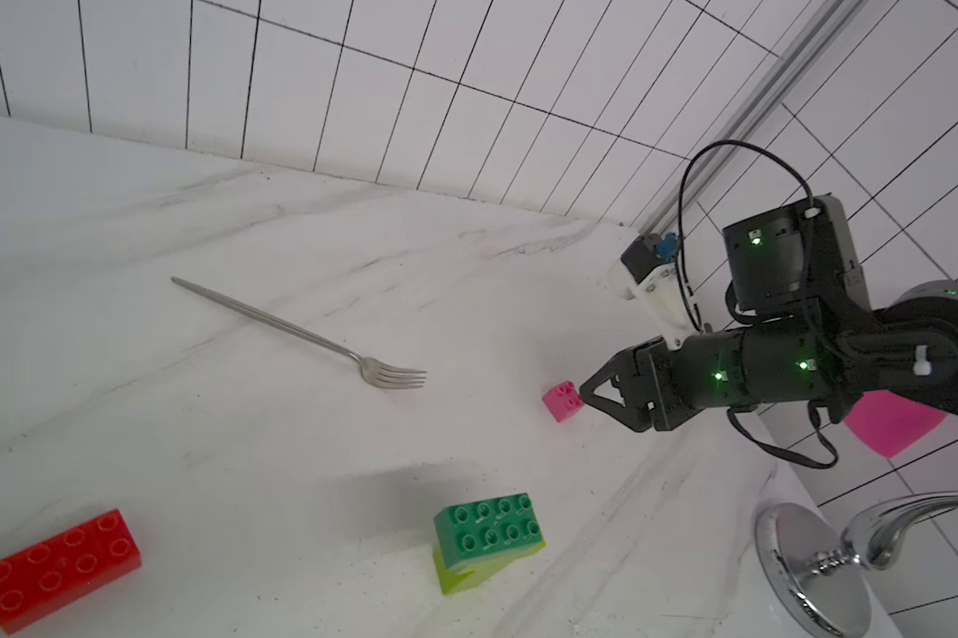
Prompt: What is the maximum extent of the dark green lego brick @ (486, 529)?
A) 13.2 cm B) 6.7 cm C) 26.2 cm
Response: B

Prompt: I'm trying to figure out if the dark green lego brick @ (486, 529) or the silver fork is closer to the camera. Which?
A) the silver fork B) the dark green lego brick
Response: B

